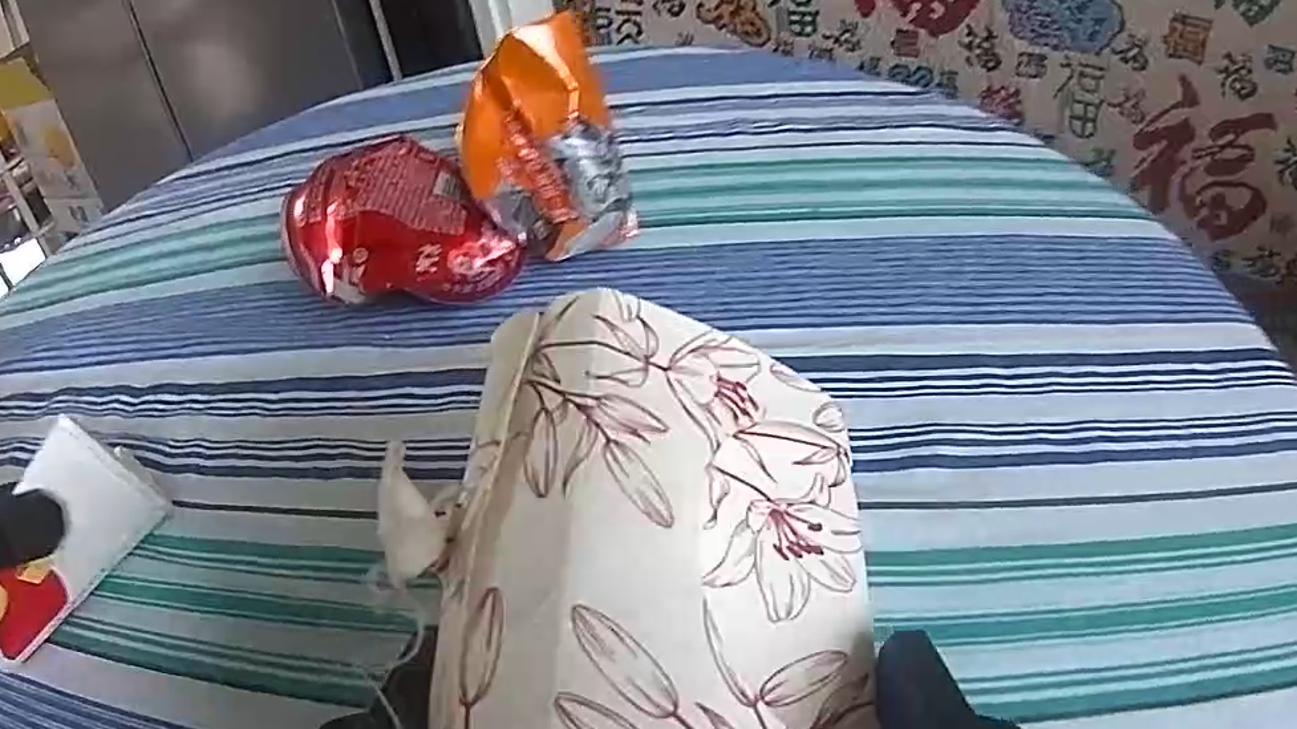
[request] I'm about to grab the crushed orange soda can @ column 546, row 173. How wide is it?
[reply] Approximately 5.4 centimeters.
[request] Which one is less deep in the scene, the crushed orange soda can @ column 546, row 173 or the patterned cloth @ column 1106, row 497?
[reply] The patterned cloth, by the look of it.
